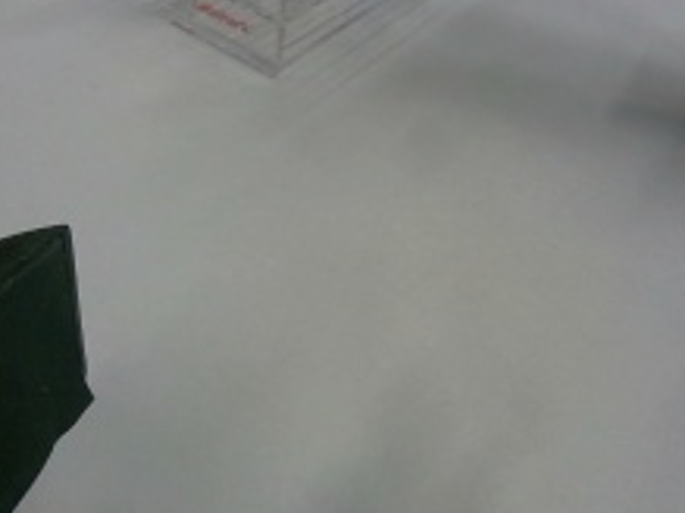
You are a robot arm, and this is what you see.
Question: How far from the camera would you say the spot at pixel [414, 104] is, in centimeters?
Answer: about 35.0 centimeters

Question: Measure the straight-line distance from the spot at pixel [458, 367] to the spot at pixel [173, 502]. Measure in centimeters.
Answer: about 10.8 centimeters

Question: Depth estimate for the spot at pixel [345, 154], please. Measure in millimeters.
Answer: about 317 millimeters

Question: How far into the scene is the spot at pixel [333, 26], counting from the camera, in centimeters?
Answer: about 38.7 centimeters

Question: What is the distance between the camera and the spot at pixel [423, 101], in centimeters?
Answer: about 35.3 centimeters

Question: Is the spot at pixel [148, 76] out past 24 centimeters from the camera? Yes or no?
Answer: yes

